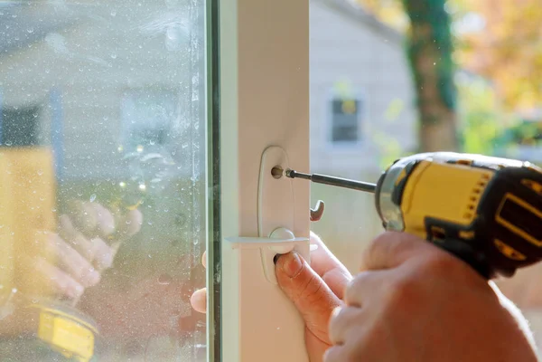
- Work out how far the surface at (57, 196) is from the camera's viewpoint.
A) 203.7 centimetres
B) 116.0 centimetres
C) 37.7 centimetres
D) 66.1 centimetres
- D) 66.1 centimetres
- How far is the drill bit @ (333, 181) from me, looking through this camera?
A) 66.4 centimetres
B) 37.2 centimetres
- A) 66.4 centimetres
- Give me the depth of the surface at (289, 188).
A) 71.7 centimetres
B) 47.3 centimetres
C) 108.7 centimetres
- A) 71.7 centimetres
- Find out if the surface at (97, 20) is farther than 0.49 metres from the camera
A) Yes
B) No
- A) Yes
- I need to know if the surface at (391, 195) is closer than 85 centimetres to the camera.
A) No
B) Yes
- B) Yes
